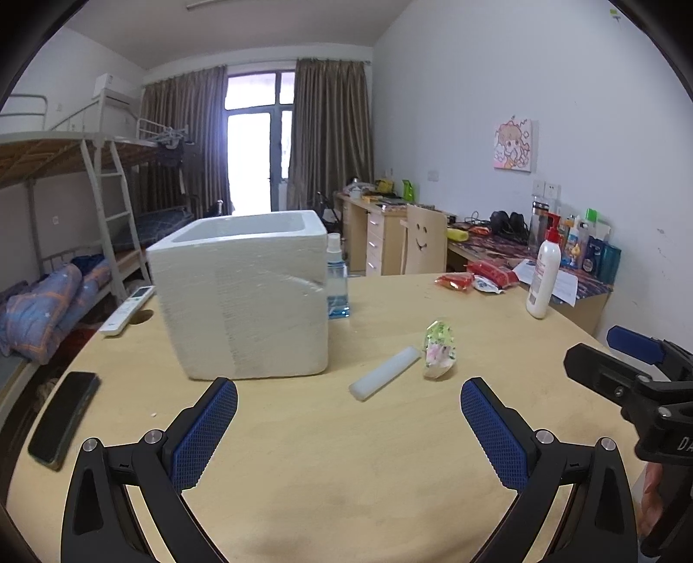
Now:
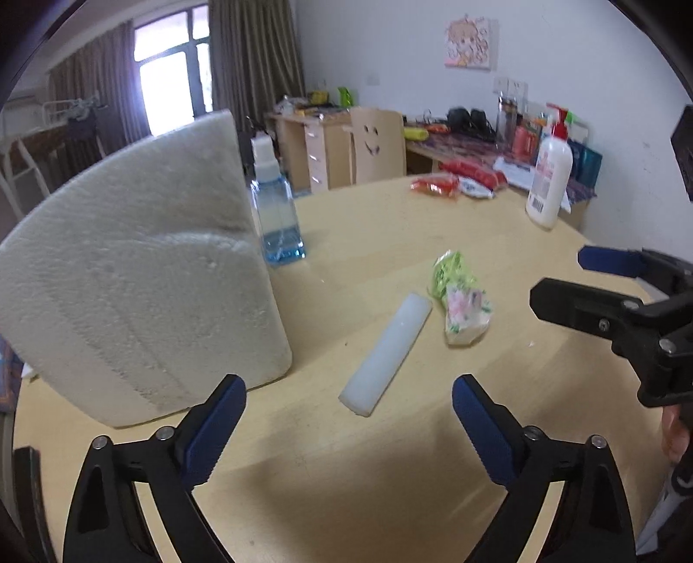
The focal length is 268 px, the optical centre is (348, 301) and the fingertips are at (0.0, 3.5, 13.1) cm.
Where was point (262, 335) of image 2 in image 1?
[317, 340]
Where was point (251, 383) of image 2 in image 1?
[299, 372]
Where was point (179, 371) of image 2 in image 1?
[264, 348]
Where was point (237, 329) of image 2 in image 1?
[306, 330]
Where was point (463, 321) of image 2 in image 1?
[432, 360]
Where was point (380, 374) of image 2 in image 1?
[376, 382]
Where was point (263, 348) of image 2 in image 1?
[316, 346]
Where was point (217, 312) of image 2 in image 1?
[299, 319]
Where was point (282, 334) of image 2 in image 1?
[326, 347]
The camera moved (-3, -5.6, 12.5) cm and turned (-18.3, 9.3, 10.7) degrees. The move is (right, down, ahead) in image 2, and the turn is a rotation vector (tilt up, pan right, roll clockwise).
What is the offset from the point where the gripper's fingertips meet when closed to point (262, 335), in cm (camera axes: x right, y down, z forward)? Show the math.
Match in image 1: (317, 340)
Lens distortion: small
With the camera's turn undone = (317, 340) rotated by (18.3, -9.3, -10.7) degrees = (271, 263)
Shift in y = 263 - 335 = -72 px
Pixels from centre = 263 - 301 = -38 px
Depth = (focal length · move down - pixels from centre · move ahead) / shift = (268 · (-5.6) - (-38) · 12.5) / (-72) = (-1500.8 - (-475)) / (-72) = -1025.8 / (-72) = 14.2 cm
Right of the camera ≈ -4.7 cm
Down from the camera ≈ 1.9 cm
From the fingertips = (right, down, depth) - fingertips = (-4.7, 1.9, 14.2) - (0.0, 3.5, 13.1) = (-4.7, -1.6, 1.1) cm
If I closed now, would that point be between the fingertips? no
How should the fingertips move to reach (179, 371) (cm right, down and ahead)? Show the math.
Match in image 1: (264, 348)
Lens distortion: too large to triangulate
Depth ≈ 12.5 cm
Right of the camera ≈ -9.6 cm
Down from the camera ≈ 4.0 cm
From the fingertips = (right, down, depth) - fingertips = (-9.6, 4.0, 12.5) - (0.0, 3.5, 13.1) = (-9.6, 0.5, -0.6) cm
If I closed now, would that point be between the fingertips? no
